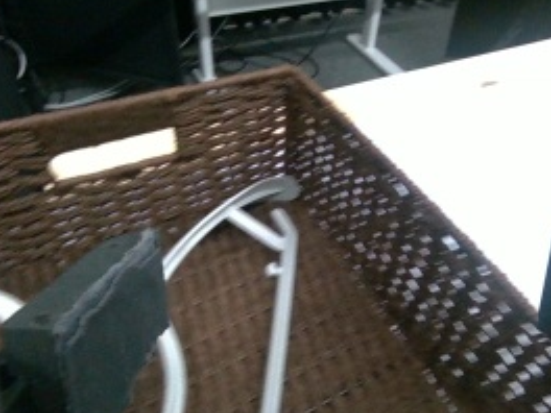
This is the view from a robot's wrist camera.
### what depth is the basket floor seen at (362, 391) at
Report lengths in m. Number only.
0.280

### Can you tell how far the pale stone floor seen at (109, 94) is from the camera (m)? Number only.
No pale stone floor in view

